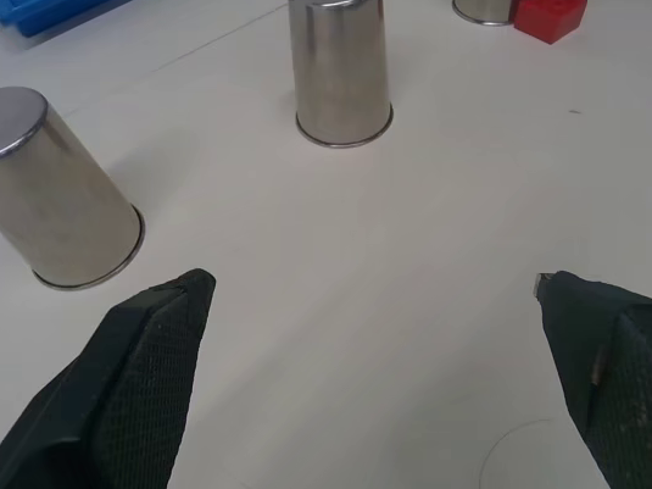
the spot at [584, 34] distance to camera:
318mm
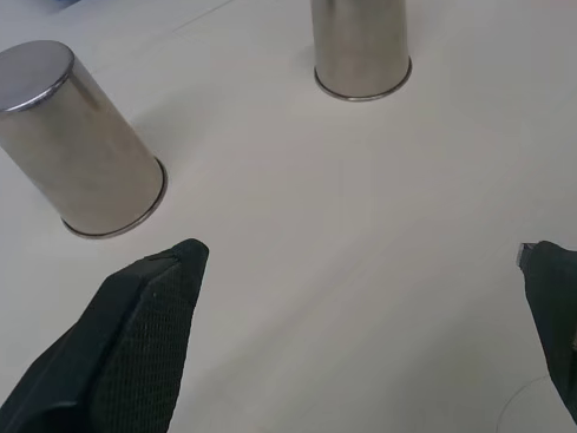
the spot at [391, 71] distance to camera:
261mm
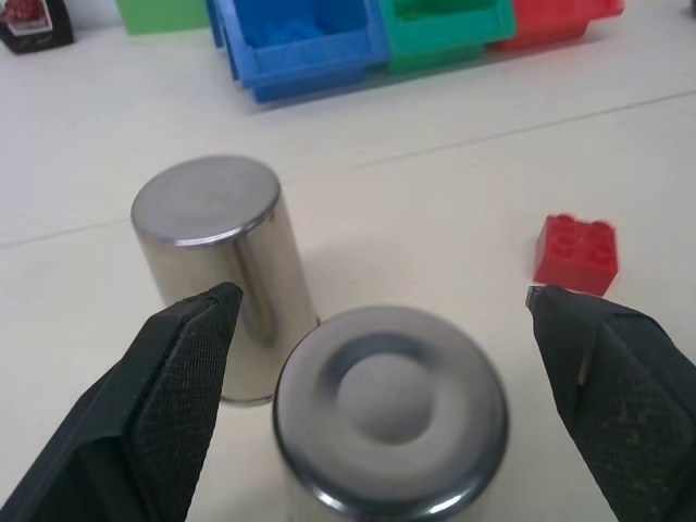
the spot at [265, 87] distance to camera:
350mm
